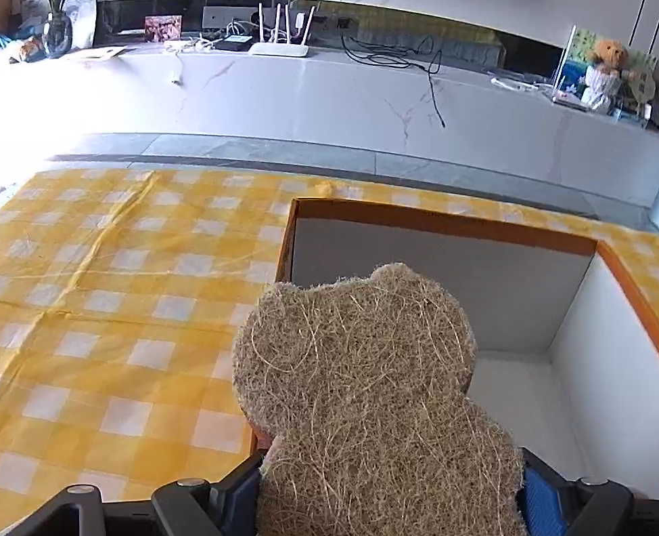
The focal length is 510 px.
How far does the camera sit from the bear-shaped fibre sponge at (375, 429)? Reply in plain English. Measured from the camera, the bear-shaped fibre sponge at (375, 429) is 0.12 m away.
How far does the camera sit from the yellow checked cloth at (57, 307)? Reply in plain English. Measured from the camera, the yellow checked cloth at (57, 307) is 0.37 m away.
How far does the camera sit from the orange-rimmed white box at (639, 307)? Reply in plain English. Measured from the camera, the orange-rimmed white box at (639, 307) is 0.25 m away.
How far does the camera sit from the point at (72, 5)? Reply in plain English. Measured from the camera, the point at (72, 5) is 1.59 m away.
